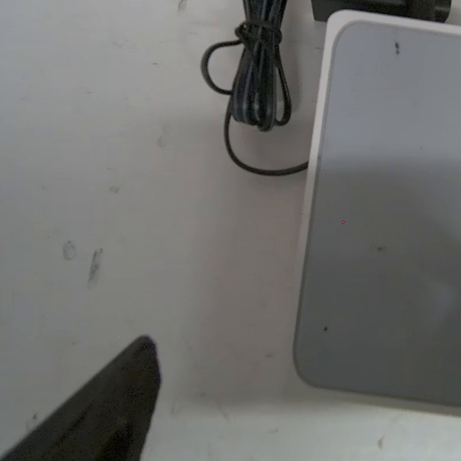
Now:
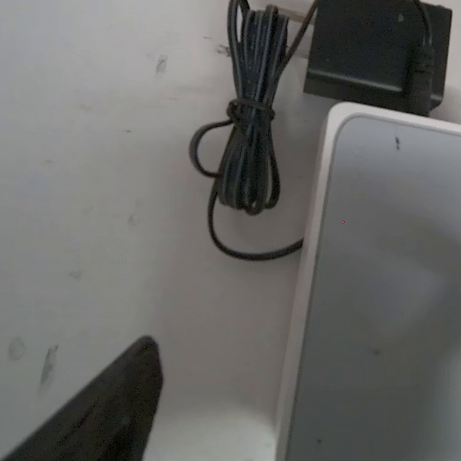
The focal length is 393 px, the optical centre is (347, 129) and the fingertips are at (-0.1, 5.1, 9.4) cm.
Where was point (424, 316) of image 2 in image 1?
[429, 218]
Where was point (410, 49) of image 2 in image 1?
out of view
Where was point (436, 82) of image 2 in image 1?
out of view
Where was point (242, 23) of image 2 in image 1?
out of view
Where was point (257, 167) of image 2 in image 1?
[265, 83]
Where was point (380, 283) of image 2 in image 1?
[383, 185]
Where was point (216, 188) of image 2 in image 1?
[230, 106]
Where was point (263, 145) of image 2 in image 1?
[270, 63]
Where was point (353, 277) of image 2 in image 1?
[357, 178]
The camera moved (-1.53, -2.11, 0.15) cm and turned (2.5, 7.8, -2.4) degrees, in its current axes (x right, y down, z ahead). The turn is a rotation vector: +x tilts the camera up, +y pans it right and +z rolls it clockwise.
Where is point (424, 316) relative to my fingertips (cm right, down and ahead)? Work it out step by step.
Match in image 1: (429, 218)
Lens distortion: small
Without the rotation = (429, 218) rotated by (-2.5, -7.8, 2.4) degrees = (371, 237)
Shift in y = 237 - 316 = -79 px
Pixels from centre = 237 - 129 = 108 px
Depth = (focal length * move down - pixels from centre * move ahead) / shift = (393 * (-2.11) - 108 * 0.15) / (-79) = (-829.23 - 16.2) / (-79) = -845.43 / (-79) = 10.7 cm
Right of the camera ≈ 2.1 cm
Down from the camera ≈ 4.8 cm
Offset = (right, down, depth) - fingertips = (2.1, 4.8, 10.7) - (-0.1, 5.1, 9.4) = (2.2, -0.3, 1.3) cm
Between the fingers? maybe
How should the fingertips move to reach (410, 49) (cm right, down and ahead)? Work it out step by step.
Match in image 1: out of view, so can't triangulate
Depth by eye ≈ 13.7 cm
Right of the camera ≈ 2.2 cm
Down from the camera ≈ -2.6 cm
Offset = (right, down, depth) - fingertips = (2.2, -2.6, 13.7) - (-0.1, 5.1, 9.4) = (2.3, -7.7, 4.3) cm
Between the fingers? no
